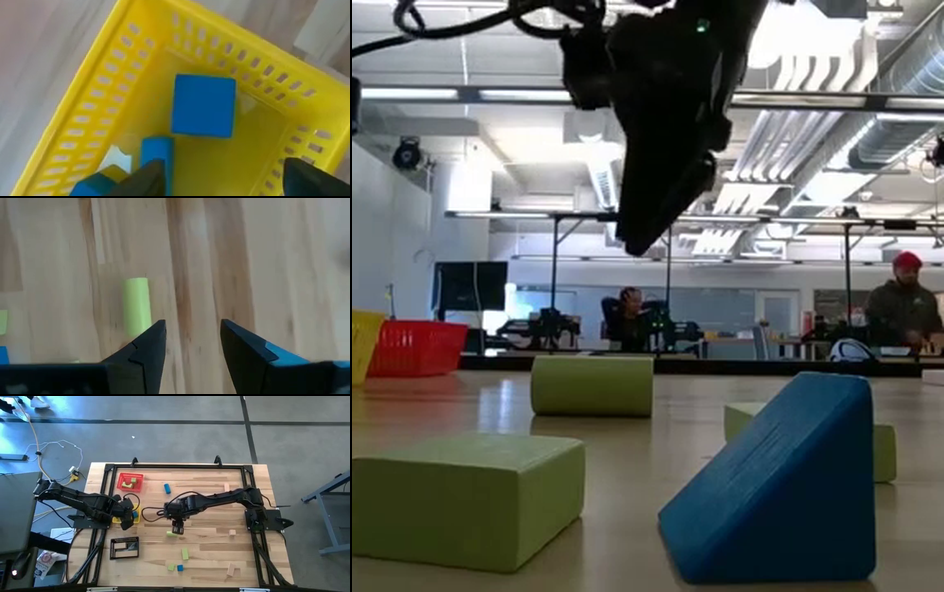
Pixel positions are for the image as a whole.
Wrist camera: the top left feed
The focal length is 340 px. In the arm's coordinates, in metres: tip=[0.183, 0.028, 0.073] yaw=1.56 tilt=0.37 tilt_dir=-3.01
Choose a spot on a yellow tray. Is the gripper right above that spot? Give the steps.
Yellow tray: at (321, 96)
Where the gripper would land: (224, 152)
Gap right in the picture: about 0.043 m
Gap up in the picture: about 0.027 m
Picture right, in the arm's axes = (cos(yaw), sin(yaw)) = (cos(1.56), sin(1.56)) = (0.011, 1.000)
Picture up, in the arm's axes = (-sin(yaw), cos(yaw)) = (-1.000, 0.011)
Move = gap right * picture right + gap up * picture up = 0.043 * (0.011, 1.000) + 0.027 * (-1.000, 0.011) = (-0.027, 0.043) m
Target = tip + move = (0.183, 0.028) + (-0.027, 0.043) = (0.156, 0.071) m
Length of the move = sqrt((-0.027)^2 + 0.043^2) = 0.051 m
Lined up (within 0.02 m)? 0.051 >= 0.02, so no
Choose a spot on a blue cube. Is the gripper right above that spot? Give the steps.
Blue cube: at (204, 105)
Where the gripper would land: (224, 152)
Gap right in the picture: about -0.010 m
Gap up in the picture: about 0.025 m
Picture right, in the arm's axes = (cos(yaw), sin(yaw)) = (cos(1.56), sin(1.56)) = (0.011, 1.000)
Picture up, in the arm's axes = (-sin(yaw), cos(yaw)) = (-1.000, 0.011)
Move = gap right * picture right + gap up * picture up = -0.010 * (0.011, 1.000) + 0.025 * (-1.000, 0.011) = (-0.025, -0.010) m
Target = tip + move = (0.183, 0.028) + (-0.025, -0.010) = (0.158, 0.018) m
Length of the move = sqrt((-0.025)^2 + (-0.010)^2) = 0.027 m
Lined up (within 0.02 m)? 0.027 >= 0.02, so no
